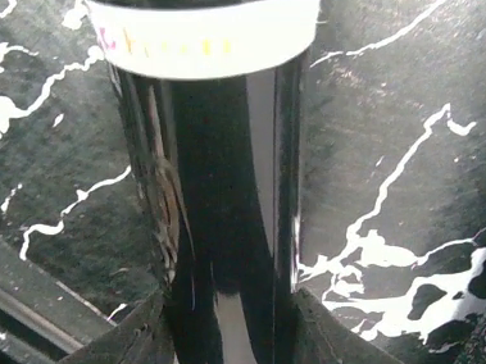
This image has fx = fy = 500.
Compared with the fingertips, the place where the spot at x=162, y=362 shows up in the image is lower.
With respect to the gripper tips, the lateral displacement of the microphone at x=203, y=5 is 0.003 meters to the left.
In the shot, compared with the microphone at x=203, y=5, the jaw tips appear lower.
